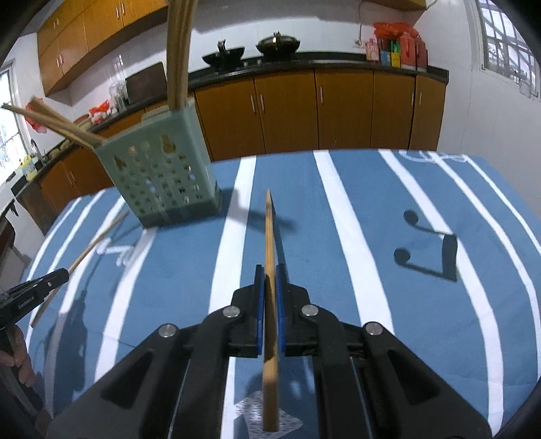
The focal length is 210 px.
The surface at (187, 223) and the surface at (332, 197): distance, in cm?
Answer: approx. 19.3 cm
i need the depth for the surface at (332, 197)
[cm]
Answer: approx. 26.1 cm
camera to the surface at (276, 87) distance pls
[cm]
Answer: approx. 108.0 cm
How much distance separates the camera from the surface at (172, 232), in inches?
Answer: approx. 10.0 in
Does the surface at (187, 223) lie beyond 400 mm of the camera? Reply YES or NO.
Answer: NO
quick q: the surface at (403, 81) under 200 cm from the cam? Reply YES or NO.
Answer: YES
